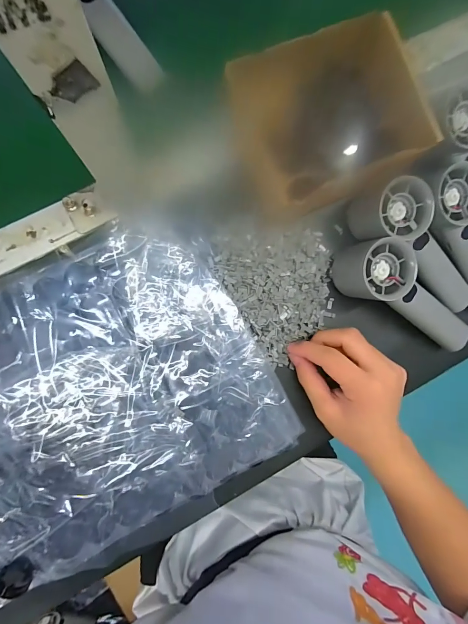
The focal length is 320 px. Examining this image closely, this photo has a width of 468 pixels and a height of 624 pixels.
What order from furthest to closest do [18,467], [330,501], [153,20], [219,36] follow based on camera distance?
[219,36], [153,20], [330,501], [18,467]

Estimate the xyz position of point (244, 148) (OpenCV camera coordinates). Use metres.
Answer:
(0.011, -0.166, 0.326)

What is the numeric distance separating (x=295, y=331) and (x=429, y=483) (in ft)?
0.626

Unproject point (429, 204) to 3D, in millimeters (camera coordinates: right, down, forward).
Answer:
(181, -100, 296)

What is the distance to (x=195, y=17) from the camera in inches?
21.45

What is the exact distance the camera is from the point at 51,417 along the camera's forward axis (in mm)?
298

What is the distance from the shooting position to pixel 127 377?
30.6 centimetres

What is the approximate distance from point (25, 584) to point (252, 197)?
16.68 inches

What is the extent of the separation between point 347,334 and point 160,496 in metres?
0.238

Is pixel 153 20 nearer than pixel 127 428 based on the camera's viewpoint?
No

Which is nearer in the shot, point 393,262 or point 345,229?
point 393,262

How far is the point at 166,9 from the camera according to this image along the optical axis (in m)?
0.519

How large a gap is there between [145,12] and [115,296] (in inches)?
19.45

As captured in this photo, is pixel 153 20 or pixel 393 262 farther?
pixel 153 20

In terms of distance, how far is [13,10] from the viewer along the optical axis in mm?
121

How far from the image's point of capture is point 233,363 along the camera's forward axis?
0.314 metres

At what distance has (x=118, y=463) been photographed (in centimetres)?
30.5

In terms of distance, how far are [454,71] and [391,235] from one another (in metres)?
0.224

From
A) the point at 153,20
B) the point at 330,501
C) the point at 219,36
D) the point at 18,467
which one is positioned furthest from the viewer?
the point at 219,36

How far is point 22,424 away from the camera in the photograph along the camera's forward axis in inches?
11.50

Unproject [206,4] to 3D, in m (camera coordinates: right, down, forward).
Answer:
(-0.047, -0.521, 0.543)

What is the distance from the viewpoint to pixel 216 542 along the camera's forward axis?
396 mm

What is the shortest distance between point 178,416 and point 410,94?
0.371 meters
